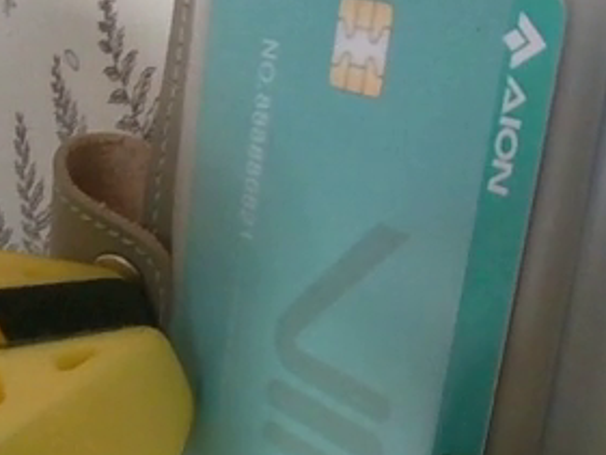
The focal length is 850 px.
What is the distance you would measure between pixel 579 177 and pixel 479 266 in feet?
0.05

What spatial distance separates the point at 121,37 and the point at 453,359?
87mm

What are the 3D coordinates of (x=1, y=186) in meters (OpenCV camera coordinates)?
(-0.062, -0.009, 0.183)

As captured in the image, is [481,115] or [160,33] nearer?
[481,115]

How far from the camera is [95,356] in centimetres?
11.4

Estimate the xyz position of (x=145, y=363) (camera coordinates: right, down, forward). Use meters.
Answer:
(-0.020, 0.018, 0.116)

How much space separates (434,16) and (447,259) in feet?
0.09

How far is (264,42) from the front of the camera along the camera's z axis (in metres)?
0.11

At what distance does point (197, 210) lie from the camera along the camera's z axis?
126 mm

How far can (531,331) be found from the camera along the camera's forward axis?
91 mm

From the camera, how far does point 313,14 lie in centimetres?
10.2

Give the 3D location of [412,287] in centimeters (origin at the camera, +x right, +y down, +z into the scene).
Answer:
(1.3, 0.7, 9.6)

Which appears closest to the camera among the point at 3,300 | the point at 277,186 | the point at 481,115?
the point at 481,115

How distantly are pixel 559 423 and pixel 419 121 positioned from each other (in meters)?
0.04

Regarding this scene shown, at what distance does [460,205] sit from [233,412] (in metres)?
0.05

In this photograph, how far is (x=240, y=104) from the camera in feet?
0.38

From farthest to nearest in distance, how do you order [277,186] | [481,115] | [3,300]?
[3,300], [277,186], [481,115]

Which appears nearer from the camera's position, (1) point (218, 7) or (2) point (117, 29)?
(1) point (218, 7)

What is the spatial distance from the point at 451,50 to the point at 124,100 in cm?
7.7

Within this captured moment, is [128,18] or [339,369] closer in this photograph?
[339,369]

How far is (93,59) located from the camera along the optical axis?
15.5 cm

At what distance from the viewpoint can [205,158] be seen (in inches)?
4.81

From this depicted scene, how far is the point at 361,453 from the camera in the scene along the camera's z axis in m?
0.10
